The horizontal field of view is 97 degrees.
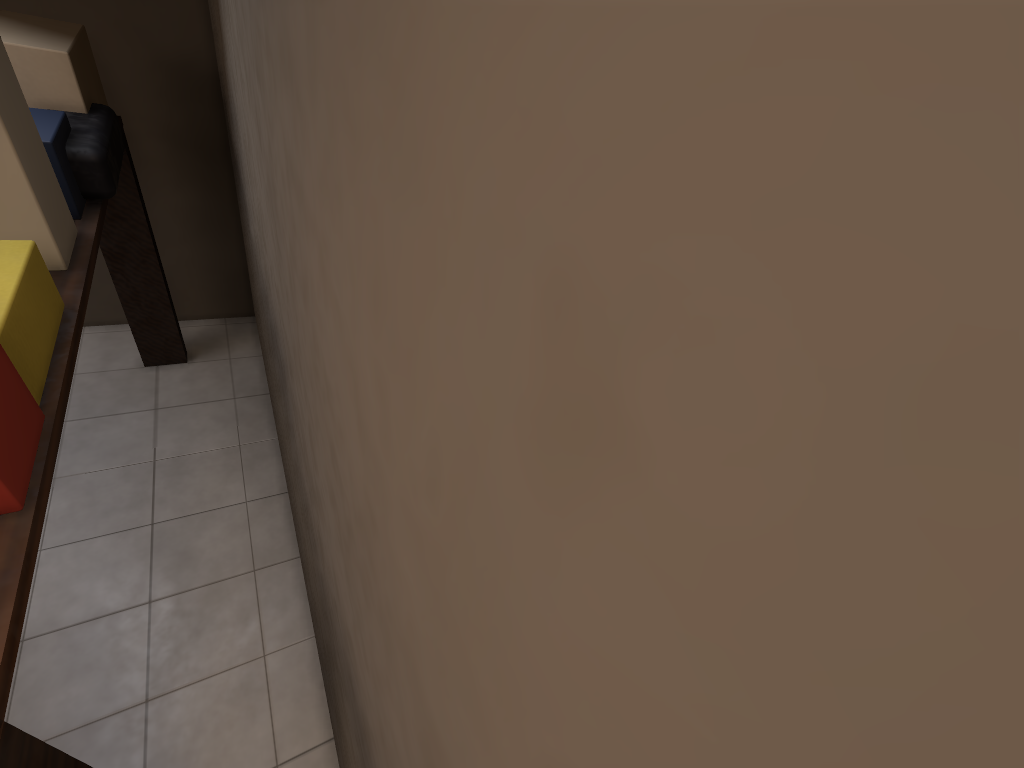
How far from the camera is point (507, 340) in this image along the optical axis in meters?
0.095

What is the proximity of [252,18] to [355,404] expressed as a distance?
1.442 feet

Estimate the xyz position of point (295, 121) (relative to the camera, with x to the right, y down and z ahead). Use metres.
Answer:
(-0.144, -0.174, 0.298)

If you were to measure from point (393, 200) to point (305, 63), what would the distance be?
0.535 feet

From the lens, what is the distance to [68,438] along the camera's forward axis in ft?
5.937

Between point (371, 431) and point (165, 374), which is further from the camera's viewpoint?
point (165, 374)

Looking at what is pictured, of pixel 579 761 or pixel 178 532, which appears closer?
pixel 579 761

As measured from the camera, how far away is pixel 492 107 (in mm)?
87

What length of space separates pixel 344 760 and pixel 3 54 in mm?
1532

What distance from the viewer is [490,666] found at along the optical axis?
0.430 ft

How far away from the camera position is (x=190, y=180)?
6.708ft

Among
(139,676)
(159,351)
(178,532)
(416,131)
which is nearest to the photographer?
(416,131)

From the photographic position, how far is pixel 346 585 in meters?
0.436

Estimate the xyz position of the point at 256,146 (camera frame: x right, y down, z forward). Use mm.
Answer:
(-358, -333, 630)

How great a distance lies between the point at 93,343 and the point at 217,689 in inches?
71.20

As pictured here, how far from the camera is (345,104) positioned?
18.2 cm

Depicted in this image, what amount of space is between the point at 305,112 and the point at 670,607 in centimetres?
30.9

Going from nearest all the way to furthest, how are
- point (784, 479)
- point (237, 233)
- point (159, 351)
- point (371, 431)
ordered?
point (784, 479) < point (371, 431) < point (159, 351) < point (237, 233)

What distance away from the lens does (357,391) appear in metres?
0.246

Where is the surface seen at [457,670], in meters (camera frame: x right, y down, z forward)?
(-0.019, 0.102, 0.160)

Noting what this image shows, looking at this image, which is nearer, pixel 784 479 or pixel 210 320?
pixel 784 479

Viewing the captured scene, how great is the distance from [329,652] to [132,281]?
1.869 metres

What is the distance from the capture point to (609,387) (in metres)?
0.070
